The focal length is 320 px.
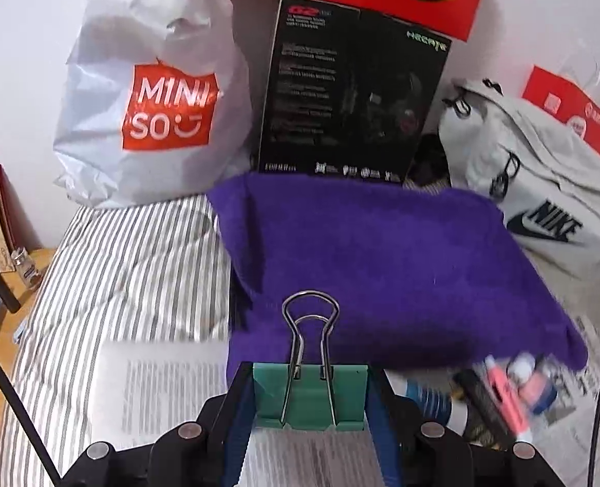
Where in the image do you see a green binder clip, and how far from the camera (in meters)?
(310, 398), 0.105 meters

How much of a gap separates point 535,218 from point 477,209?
0.093 m

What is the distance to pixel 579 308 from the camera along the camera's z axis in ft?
1.023

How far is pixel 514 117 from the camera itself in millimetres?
312

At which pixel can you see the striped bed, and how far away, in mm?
[130,263], 267 mm

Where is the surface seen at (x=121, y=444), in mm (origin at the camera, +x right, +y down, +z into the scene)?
(-115, 121, 145)

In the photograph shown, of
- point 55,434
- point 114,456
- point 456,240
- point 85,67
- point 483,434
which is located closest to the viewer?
point 114,456

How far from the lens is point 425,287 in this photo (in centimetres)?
28.6

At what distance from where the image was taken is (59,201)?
0.457 m

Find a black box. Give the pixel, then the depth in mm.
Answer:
(351, 98), 348 mm

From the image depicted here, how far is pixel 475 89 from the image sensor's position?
35.2 cm

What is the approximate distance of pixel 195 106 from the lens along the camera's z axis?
0.255 meters

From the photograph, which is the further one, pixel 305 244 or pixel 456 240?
pixel 456 240

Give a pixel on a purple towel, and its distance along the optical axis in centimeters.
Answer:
(387,273), 29.2 centimeters

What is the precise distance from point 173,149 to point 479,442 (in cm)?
36.3

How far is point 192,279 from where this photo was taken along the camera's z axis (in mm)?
263

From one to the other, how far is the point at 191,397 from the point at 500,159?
429 mm

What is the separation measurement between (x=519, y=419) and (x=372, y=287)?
6.98 inches

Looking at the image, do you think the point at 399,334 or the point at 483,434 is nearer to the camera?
the point at 483,434

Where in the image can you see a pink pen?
(505, 391)

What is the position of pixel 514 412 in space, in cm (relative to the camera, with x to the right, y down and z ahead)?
(17.5, 13.0, 18.4)

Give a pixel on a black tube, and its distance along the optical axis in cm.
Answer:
(480, 406), 18.8 cm

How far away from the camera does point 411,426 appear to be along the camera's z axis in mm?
72
